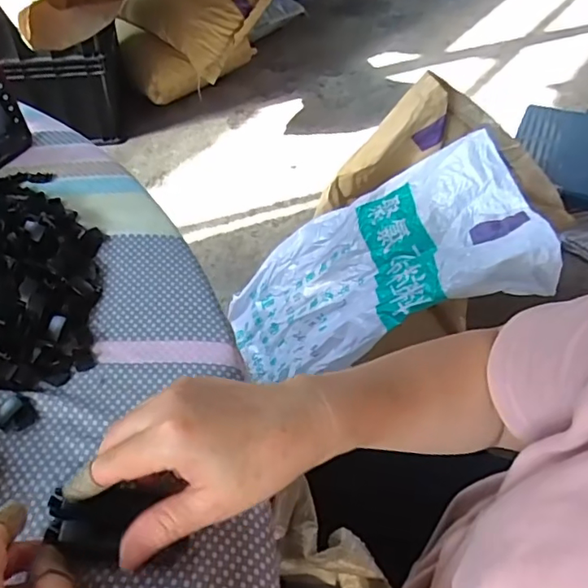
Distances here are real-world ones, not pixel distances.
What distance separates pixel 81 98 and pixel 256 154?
637mm

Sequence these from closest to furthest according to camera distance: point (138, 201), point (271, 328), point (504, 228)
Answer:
point (138, 201)
point (504, 228)
point (271, 328)

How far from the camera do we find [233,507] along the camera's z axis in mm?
270

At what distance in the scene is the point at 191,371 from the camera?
36.8cm

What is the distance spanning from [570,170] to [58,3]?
1.424 meters

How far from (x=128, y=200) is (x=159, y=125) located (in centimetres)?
167.2

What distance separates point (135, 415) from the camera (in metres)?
0.285

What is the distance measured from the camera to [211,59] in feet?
6.553

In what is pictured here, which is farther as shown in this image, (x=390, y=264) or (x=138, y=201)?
(x=390, y=264)

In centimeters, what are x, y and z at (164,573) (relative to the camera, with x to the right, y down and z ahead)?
(-7.1, 15.1, 29.1)

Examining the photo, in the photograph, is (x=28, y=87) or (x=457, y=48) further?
(x=457, y=48)

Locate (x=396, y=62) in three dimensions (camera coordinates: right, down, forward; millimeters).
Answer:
(436, -1005, 2362)

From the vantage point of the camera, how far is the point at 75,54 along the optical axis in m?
1.647

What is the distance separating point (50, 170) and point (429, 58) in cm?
222.1

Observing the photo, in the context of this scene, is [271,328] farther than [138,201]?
Yes

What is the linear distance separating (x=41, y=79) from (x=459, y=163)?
1.382m

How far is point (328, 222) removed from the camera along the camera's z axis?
1175mm

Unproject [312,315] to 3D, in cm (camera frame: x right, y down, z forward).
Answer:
(3.5, 4.3, 112.1)

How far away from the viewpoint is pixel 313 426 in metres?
0.286

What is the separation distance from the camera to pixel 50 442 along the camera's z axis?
0.331m

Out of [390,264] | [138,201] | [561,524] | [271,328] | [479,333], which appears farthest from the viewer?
[271,328]

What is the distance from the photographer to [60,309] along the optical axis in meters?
0.380
